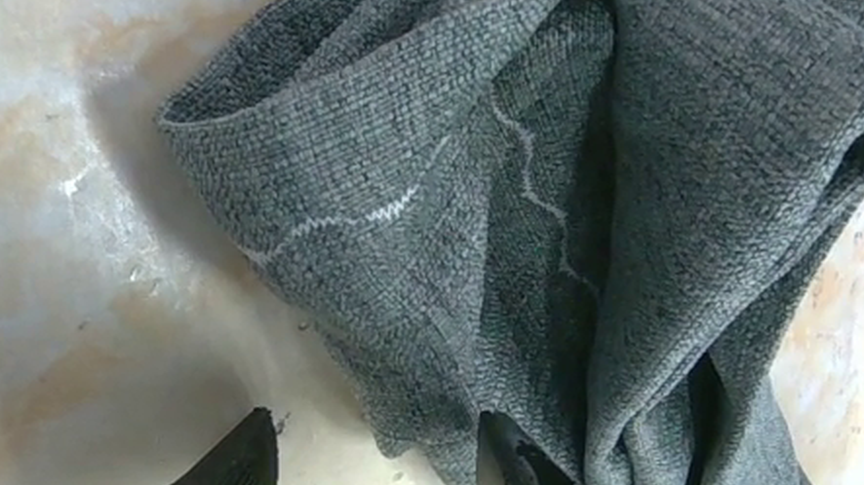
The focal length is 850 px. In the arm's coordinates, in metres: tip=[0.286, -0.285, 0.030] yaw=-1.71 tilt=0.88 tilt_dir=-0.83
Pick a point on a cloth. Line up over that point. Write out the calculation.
Cloth: pixel (537, 139)
Spot straight below the gripper: (376, 434)
Gap right in the picture ≈ 0.018 m
Gap up in the picture ≈ 0.051 m
Picture right, in the arm's axes = (cos(yaw), sin(yaw)) = (cos(-1.71), sin(-1.71)) = (-0.139, -0.990)
Picture up, in the arm's axes = (-sin(yaw), cos(yaw)) = (0.990, -0.139)
Move = gap right × picture right + gap up × picture up = 0.018 × (-0.139, -0.990) + 0.051 × (0.990, -0.139) = (0.048, -0.025) m
Target = tip + move = (0.286, -0.285) + (0.048, -0.025) = (0.334, -0.310) m
Distance to move = √(0.048² + (-0.025)²) = 0.054 m
Lined up already (within 0.02 m)? 0.054 ≥ 0.02, so no
